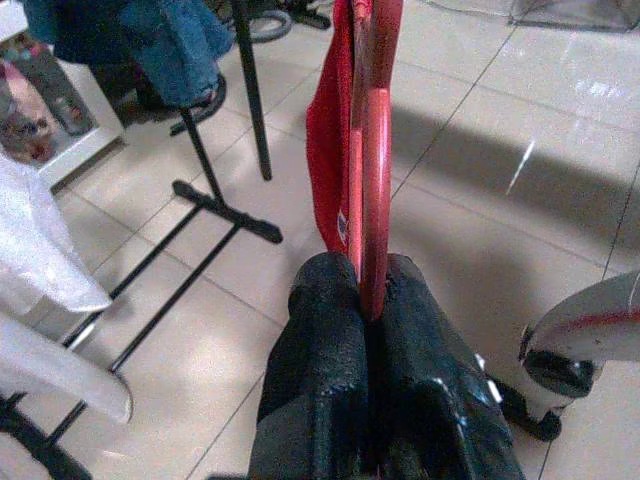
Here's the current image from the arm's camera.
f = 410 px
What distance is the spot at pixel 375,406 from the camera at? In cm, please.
6.3 centimetres

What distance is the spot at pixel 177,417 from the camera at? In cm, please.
84.0 centimetres

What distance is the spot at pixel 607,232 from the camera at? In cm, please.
102.8 centimetres

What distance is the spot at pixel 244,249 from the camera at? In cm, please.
105.6 centimetres

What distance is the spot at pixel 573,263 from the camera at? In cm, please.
98.8 centimetres

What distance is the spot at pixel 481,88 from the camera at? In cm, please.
136.4 centimetres

